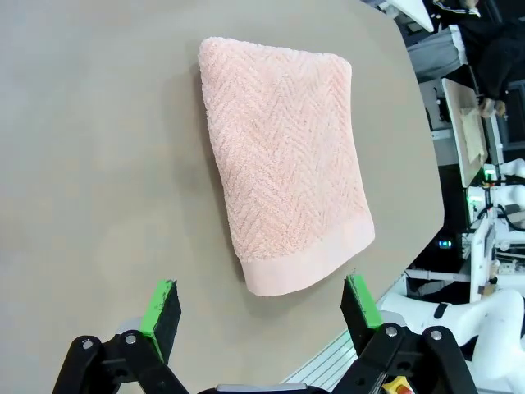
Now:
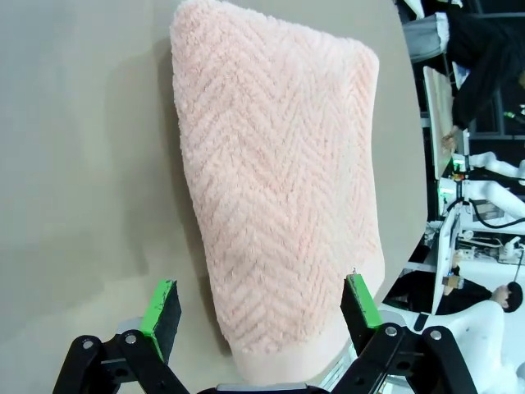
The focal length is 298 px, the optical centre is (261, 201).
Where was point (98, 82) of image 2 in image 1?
[157, 88]
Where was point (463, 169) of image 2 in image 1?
[494, 178]
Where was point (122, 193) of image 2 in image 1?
[172, 152]
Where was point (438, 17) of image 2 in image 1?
[452, 29]
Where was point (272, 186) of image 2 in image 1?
[263, 145]
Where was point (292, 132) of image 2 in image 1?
[276, 113]
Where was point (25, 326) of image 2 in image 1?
[100, 226]
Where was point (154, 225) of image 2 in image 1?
[191, 174]
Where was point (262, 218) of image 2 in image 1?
[256, 162]
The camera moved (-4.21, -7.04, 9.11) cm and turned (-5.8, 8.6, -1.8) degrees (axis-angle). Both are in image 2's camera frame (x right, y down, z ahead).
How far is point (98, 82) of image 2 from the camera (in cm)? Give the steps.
Same point in image 1: (157, 88)
Lens distortion: too large to triangulate
Depth by eye ≈ 13.9 cm
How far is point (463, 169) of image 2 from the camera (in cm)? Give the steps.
Same point in image 1: (494, 178)
Lens distortion: too large to triangulate
Depth by eye ≈ 197.9 cm
